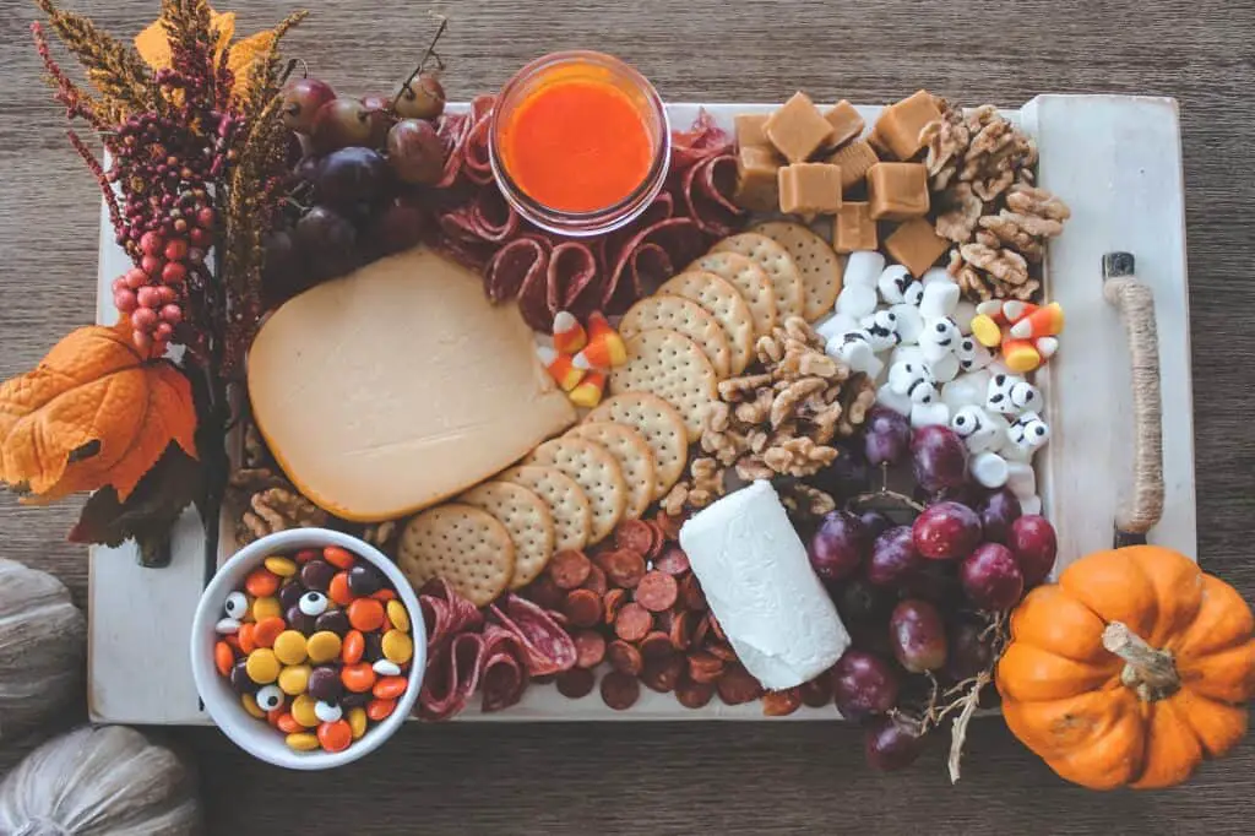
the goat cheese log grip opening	47 millimeters
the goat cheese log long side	87 millimeters
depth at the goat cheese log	724 millimeters
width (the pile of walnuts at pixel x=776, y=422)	72 millimeters
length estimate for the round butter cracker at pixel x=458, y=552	53 millimeters
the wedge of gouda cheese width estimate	116 millimeters
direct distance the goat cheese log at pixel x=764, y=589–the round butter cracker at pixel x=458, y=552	140 millimeters
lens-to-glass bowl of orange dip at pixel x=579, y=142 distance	749 millimeters
